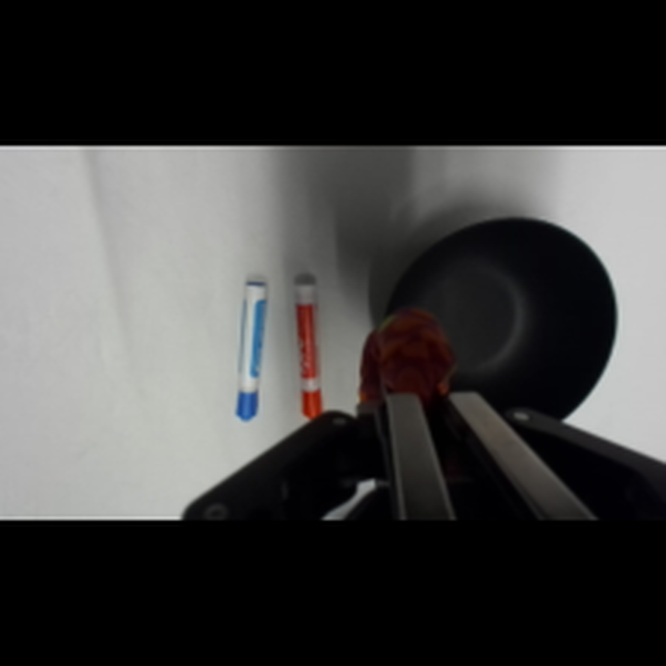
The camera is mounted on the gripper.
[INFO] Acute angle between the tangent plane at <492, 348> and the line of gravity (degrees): 86
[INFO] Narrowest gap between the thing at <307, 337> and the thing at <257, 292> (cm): 2.5
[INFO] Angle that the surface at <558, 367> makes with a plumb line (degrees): 26
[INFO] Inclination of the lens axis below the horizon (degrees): 76
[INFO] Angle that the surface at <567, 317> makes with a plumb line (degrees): 27
